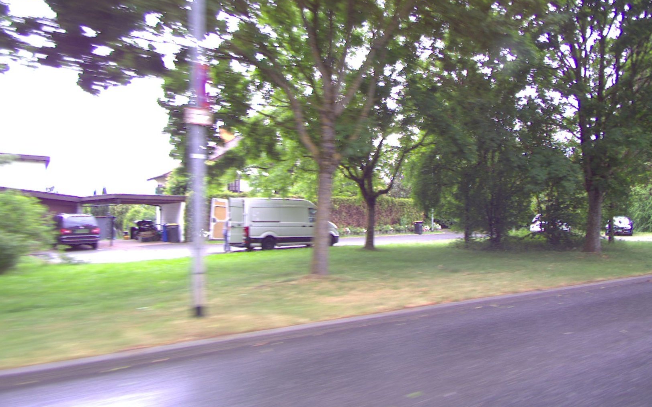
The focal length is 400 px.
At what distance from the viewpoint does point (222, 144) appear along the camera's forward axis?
378 inches

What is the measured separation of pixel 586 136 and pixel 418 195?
675 centimetres

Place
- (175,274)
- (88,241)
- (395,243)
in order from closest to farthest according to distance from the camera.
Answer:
(175,274) < (395,243) < (88,241)

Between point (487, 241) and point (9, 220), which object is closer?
point (9, 220)

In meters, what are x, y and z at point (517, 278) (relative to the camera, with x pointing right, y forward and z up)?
(3.80, 7.78, -1.43)

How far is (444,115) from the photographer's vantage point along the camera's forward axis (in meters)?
10.3

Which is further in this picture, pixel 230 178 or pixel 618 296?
pixel 230 178

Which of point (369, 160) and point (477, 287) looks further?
point (369, 160)

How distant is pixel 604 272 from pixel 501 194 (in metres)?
7.23

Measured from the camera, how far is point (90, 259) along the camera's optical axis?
12260mm

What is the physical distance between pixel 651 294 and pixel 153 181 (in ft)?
154

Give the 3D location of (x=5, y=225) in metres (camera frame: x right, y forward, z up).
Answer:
(-9.16, 11.40, -0.60)

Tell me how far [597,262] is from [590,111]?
559cm

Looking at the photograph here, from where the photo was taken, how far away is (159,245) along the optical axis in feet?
65.0

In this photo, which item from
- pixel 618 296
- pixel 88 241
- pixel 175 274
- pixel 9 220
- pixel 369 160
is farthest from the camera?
pixel 88 241

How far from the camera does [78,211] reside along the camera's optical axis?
64.5 ft

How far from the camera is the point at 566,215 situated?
15470 mm

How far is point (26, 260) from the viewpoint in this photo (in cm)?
1227

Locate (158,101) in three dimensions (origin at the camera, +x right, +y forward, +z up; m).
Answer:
(-4.03, 9.56, 2.35)

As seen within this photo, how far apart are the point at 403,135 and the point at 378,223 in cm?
1760

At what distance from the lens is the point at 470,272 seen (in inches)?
350

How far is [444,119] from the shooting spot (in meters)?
10.3

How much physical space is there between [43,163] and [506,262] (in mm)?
33693
